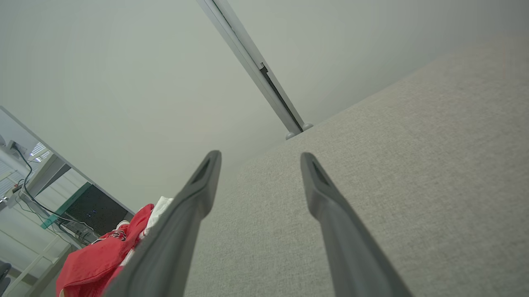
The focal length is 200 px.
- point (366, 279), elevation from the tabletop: 12.7 cm
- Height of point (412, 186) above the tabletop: 0.0 cm
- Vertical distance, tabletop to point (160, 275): 15.7 cm
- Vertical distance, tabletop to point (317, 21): 14.1 cm
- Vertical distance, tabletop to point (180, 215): 15.8 cm
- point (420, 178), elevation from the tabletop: 0.0 cm
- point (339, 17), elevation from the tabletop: 11.7 cm
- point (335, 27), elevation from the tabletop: 10.0 cm
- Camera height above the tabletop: 18.8 cm
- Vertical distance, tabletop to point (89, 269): 4.7 cm
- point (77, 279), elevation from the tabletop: 5.5 cm
